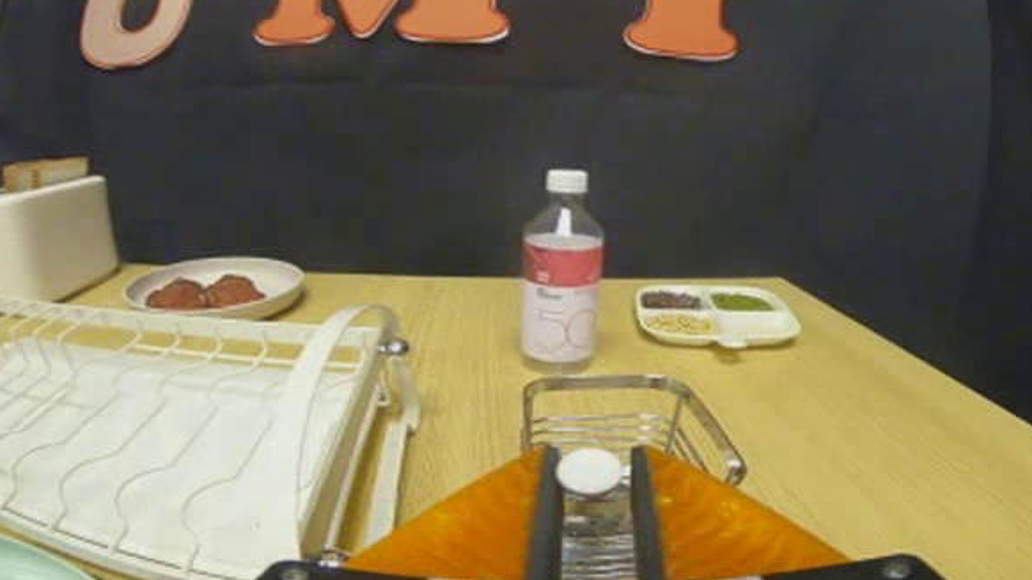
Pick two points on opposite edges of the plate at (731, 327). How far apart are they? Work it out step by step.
Actual size ≈ 15.9 cm
Edges: (635, 312), (796, 317)
Size in the image = √((796 - 635)² + (317 - 312)²) = 161 px
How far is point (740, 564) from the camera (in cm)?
9.0
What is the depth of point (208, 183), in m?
0.65
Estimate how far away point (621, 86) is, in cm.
66.5
